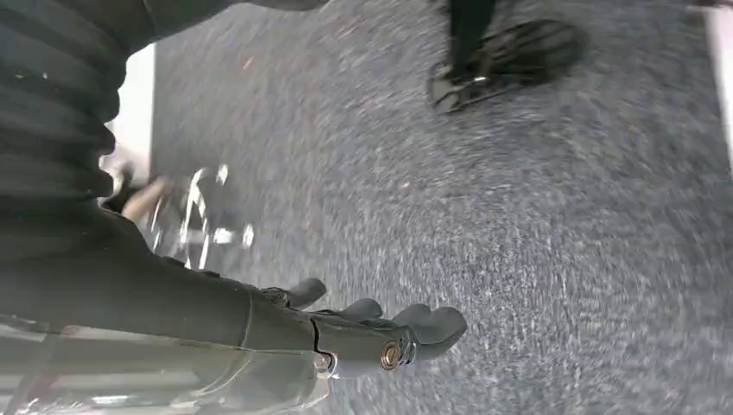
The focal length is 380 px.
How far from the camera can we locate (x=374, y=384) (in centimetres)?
92.3
